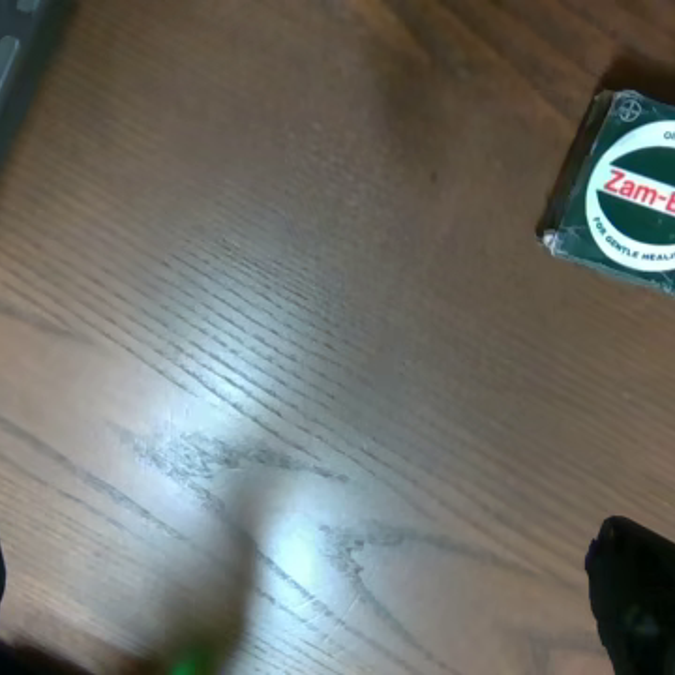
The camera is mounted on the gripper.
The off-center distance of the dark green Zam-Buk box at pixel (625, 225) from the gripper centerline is 12.9 cm right.
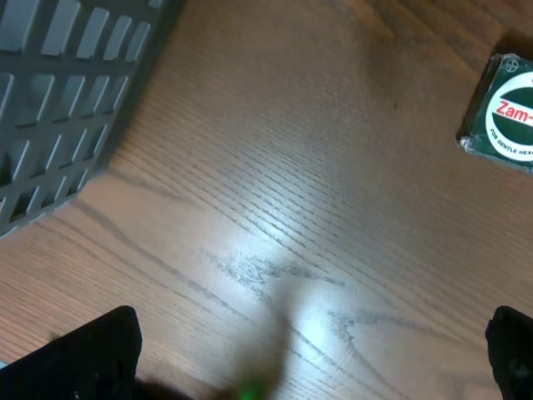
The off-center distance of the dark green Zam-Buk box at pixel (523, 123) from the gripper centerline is 13.7 cm right.
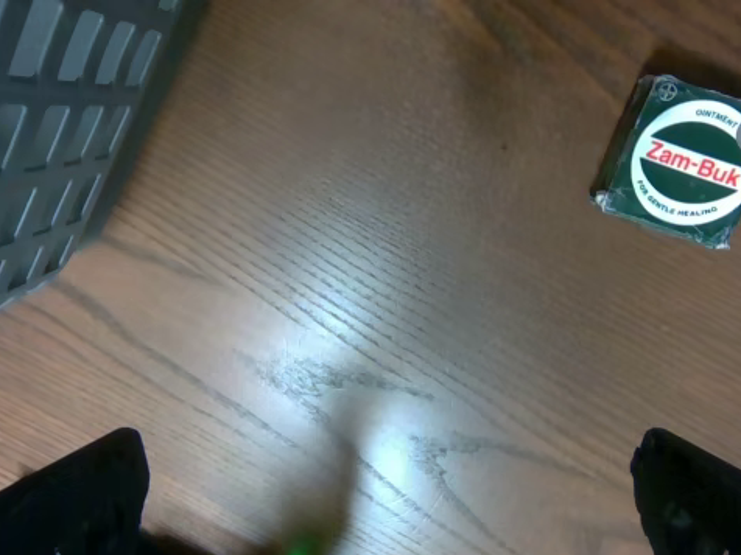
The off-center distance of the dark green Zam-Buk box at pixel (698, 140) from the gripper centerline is 14.1 cm right.
